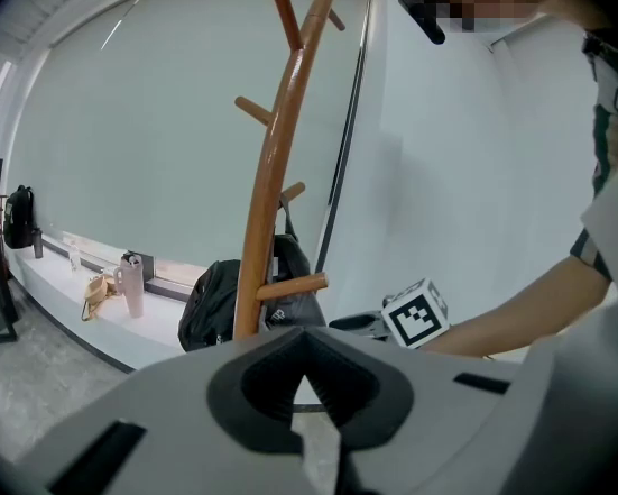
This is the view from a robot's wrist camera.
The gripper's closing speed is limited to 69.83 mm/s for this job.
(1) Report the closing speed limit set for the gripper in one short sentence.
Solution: The gripper's closing speed limit is 69.83 mm/s.
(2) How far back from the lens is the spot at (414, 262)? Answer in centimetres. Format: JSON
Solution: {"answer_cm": 52.8}
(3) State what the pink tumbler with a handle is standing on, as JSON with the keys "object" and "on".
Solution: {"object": "pink tumbler", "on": "white ledge"}
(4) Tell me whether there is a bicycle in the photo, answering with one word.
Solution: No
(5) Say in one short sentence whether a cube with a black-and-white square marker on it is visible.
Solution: Yes, a white cube with a black-and-white marker is visible.
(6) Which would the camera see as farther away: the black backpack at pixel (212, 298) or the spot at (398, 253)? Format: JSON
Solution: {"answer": "spot at (398, 253)"}
